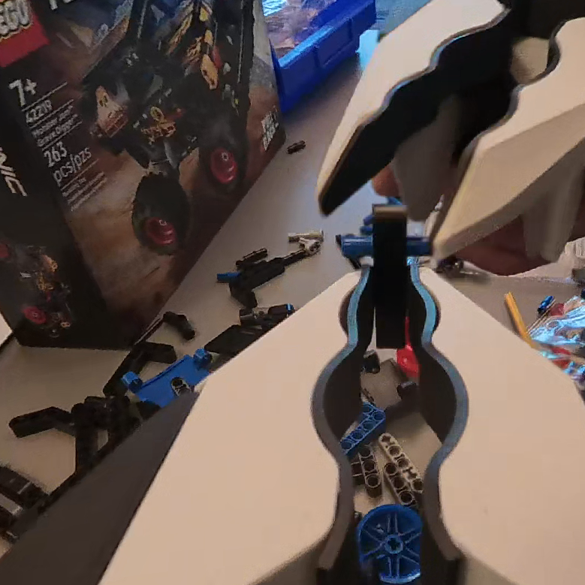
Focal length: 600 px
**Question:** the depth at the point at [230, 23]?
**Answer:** Approximately 44 cm.

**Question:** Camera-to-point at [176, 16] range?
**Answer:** Approximately 38 cm.

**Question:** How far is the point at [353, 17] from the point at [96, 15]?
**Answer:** Approximately 36 cm.

